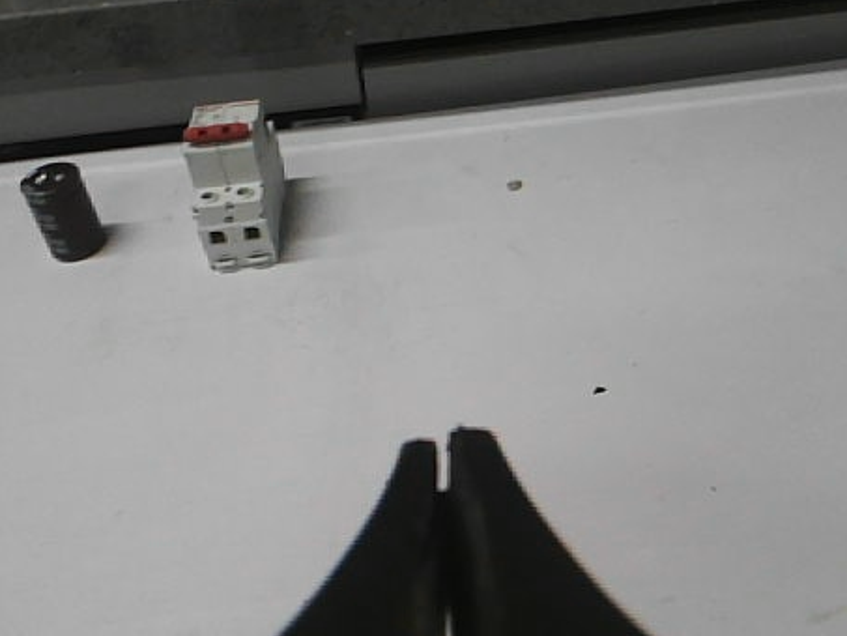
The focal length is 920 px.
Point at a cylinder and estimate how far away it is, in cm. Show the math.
Pixel: (55, 191)
Edge pixels: (44, 165), (83, 258)
Span in pixels = √((83 − 44)² + (258 − 165)²) = 101 px
Actual span ≈ 5.3 cm
Depth = focal length × actual span ÷ span in pixels = 920 × 5.3 ÷ 101 = 48.3 cm
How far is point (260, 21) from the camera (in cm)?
53.5
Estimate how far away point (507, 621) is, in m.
0.07
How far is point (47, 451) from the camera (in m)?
0.40
